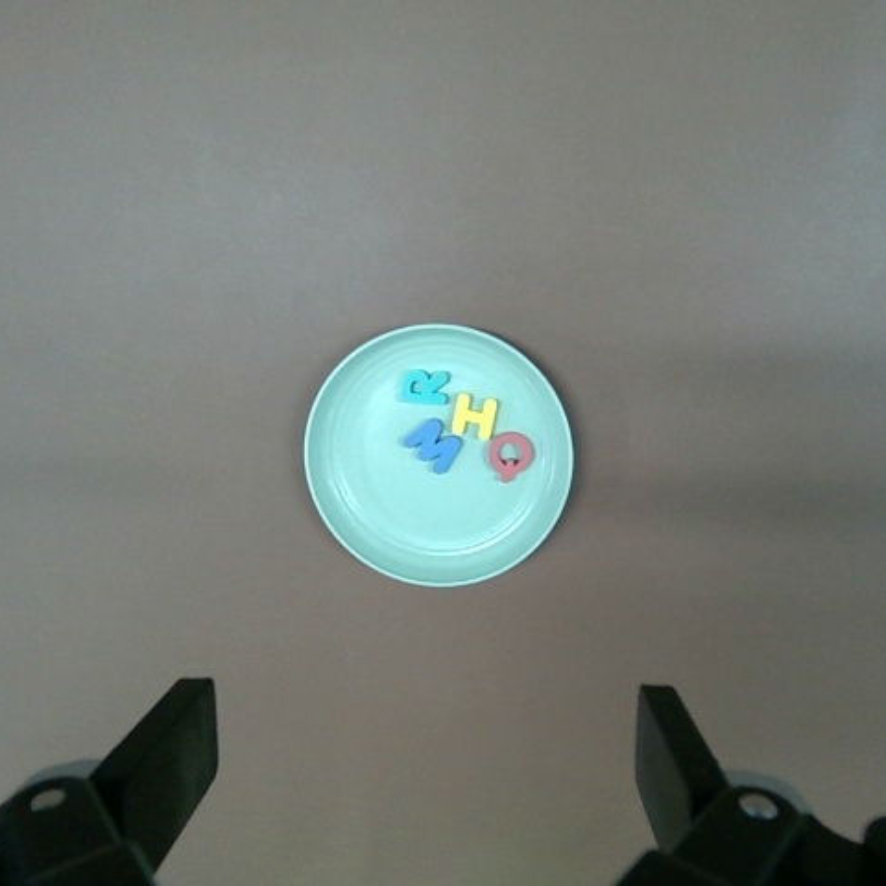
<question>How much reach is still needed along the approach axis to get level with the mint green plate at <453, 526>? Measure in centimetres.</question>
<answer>39 cm.</answer>
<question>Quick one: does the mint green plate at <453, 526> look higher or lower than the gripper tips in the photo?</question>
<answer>Higher.</answer>
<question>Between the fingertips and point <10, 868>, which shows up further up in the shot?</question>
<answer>The fingertips.</answer>
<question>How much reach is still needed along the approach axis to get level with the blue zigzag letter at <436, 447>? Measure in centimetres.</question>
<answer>38 cm.</answer>
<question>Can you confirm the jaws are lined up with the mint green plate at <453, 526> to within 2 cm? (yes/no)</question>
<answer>No.</answer>
